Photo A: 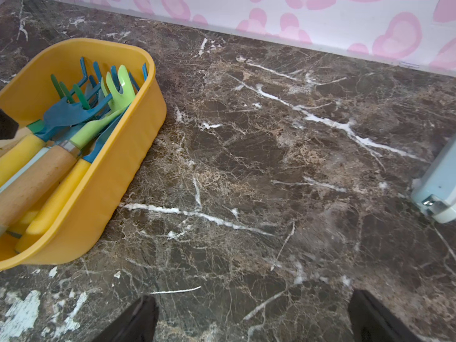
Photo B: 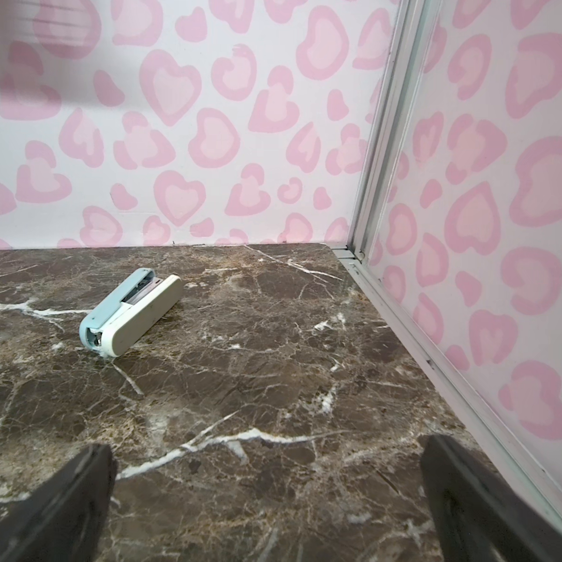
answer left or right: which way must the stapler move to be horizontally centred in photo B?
right
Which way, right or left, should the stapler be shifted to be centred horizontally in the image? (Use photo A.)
left
